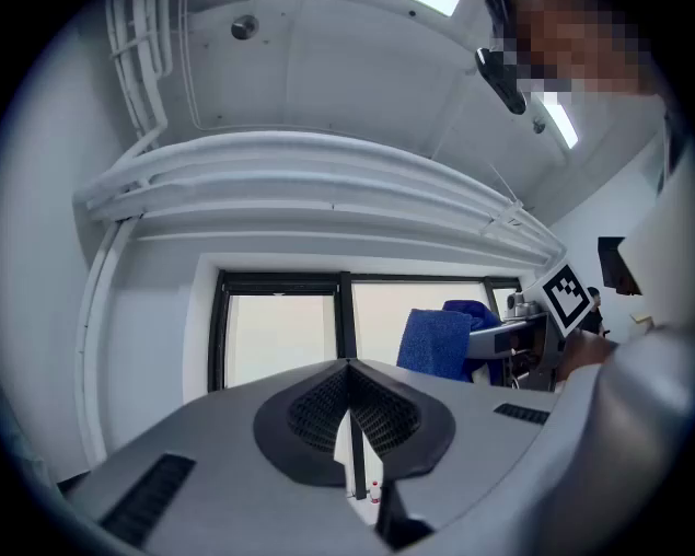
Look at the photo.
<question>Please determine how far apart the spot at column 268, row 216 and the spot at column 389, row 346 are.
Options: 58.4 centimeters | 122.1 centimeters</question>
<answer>122.1 centimeters</answer>
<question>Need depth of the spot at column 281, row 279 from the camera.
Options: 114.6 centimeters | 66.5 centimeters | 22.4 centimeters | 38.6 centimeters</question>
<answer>114.6 centimeters</answer>
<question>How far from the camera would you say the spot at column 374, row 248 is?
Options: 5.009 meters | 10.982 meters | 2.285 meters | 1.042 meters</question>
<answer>1.042 meters</answer>
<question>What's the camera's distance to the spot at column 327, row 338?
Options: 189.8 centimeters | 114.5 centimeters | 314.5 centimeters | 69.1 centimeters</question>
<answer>114.5 centimeters</answer>
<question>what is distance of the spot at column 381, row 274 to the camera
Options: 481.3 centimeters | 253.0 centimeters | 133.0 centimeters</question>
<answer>133.0 centimeters</answer>
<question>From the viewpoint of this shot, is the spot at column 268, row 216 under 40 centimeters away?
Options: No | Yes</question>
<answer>No</answer>
